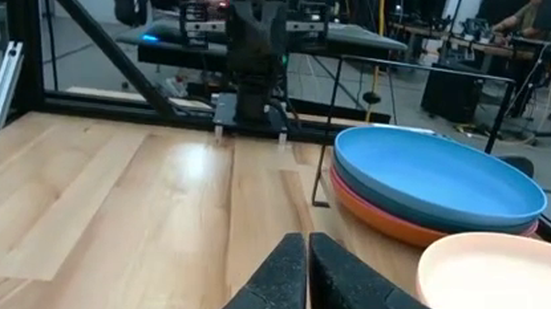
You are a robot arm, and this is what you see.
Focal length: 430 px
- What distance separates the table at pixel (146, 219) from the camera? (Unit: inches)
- Approximately 17 inches.
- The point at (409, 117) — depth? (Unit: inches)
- About 172 inches.
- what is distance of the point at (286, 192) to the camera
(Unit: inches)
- About 21 inches.
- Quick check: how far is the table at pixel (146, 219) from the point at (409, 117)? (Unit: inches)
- They're about 166 inches apart.
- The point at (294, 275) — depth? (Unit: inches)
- Approximately 3 inches.
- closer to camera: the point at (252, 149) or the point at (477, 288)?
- the point at (477, 288)
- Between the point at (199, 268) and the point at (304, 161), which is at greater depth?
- I'd go with the point at (304, 161).
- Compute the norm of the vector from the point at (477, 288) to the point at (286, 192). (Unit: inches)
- approx 11 inches
